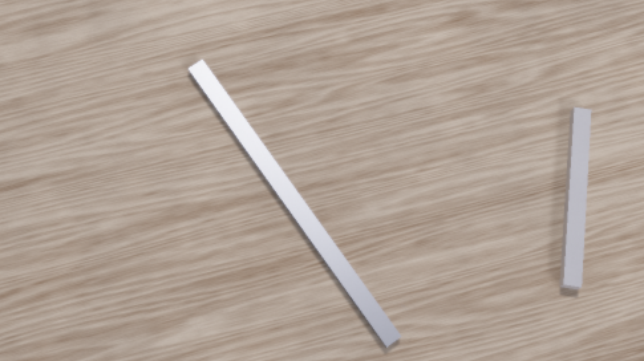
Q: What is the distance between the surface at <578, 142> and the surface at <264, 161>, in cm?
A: 15.8 cm
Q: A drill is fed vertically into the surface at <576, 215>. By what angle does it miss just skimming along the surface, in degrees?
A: 90 deg
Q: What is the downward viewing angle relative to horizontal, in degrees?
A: 74 deg
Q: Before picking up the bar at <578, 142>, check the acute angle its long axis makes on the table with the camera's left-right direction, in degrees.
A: 82 deg
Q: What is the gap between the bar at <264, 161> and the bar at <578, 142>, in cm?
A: 8.2 cm
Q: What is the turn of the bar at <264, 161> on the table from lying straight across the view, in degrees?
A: 54 deg
